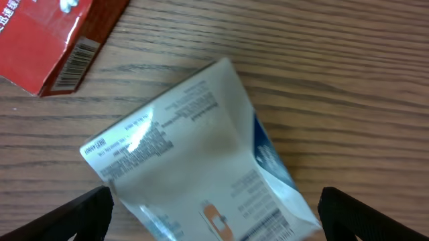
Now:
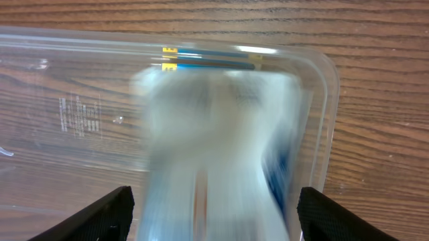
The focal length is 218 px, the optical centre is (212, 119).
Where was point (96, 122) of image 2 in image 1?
out of view
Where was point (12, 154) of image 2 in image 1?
out of view
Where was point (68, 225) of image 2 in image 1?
on the gripper
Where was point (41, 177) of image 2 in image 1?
out of view
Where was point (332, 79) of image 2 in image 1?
out of view
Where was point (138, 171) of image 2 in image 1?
out of view
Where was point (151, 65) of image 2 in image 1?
out of view
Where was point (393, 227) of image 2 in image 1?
out of view
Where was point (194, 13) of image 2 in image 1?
out of view
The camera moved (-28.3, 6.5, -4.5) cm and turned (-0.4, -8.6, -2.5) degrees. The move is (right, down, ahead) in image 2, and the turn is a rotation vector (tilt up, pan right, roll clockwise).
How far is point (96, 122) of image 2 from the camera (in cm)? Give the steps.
In image 1: out of view, so can't triangulate
Estimated depth: about 22.2 cm
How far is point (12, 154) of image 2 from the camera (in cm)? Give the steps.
In image 1: out of view, so can't triangulate
Estimated depth: about 23.5 cm
